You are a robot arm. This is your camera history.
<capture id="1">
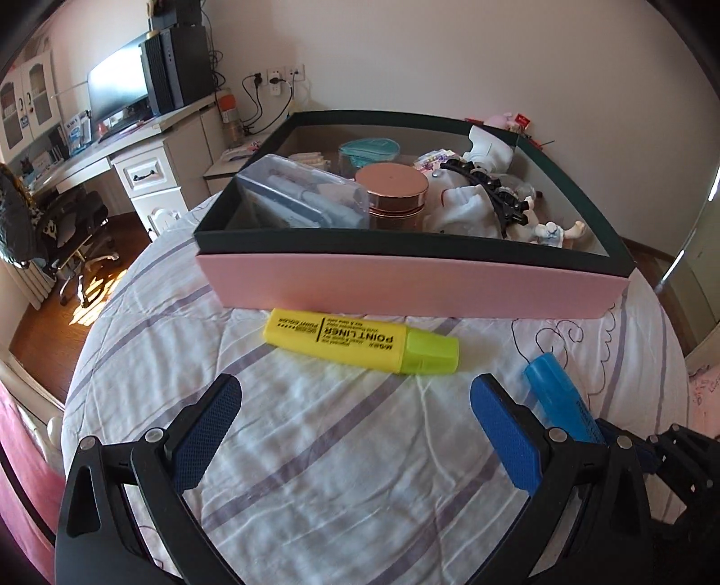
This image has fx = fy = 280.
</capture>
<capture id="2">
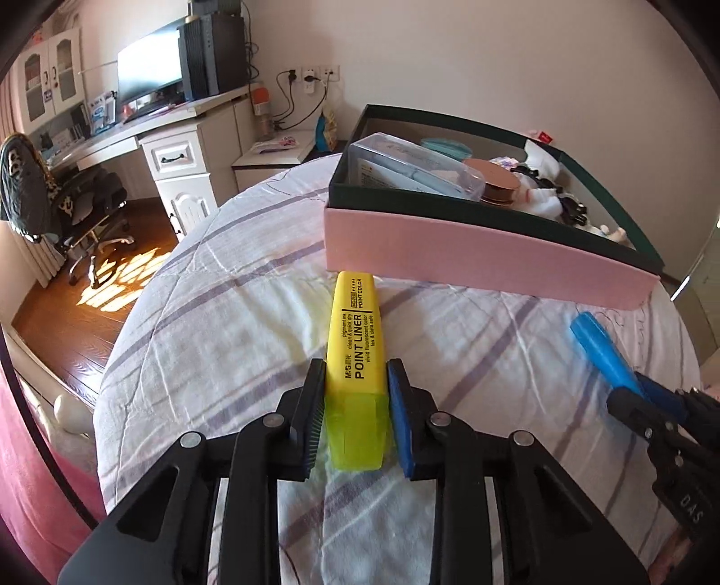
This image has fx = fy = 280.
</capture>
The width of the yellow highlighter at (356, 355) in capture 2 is 1.0 inches.
